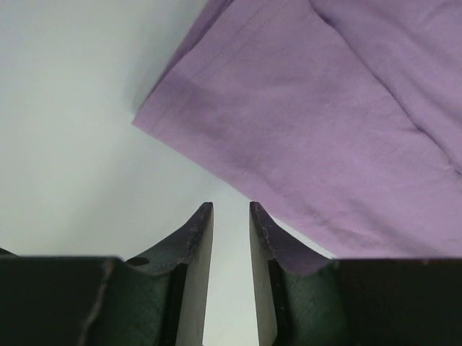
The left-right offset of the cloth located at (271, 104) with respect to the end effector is 3.1 cm to the right.
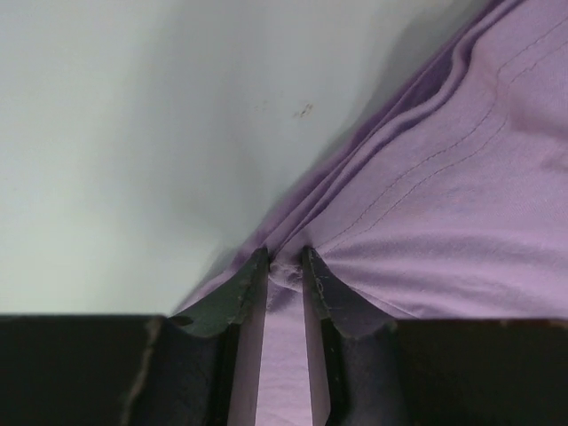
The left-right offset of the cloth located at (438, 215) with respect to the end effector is 6.7 cm to the right.
